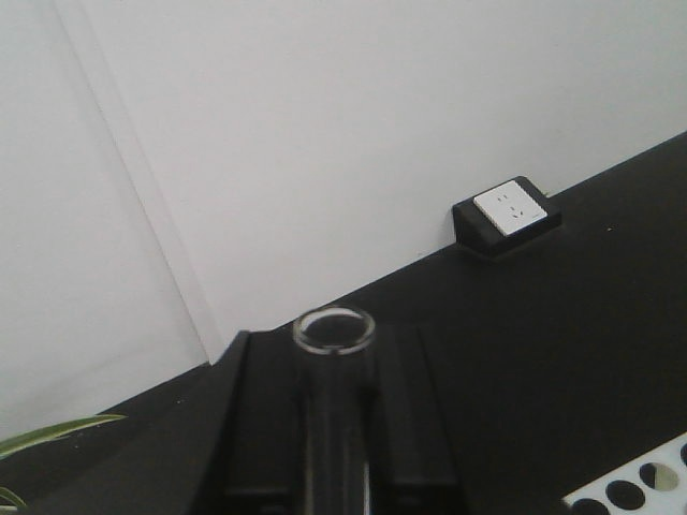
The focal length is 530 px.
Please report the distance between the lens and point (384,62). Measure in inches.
I'd say 29 in.
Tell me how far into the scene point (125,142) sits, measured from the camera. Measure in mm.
Approximately 628 mm.
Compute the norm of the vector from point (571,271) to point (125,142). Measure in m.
Roughly 0.61 m in a straight line.
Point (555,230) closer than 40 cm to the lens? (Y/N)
N
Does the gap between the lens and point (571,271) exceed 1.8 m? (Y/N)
N
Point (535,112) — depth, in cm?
It's roughly 89 cm from the lens.
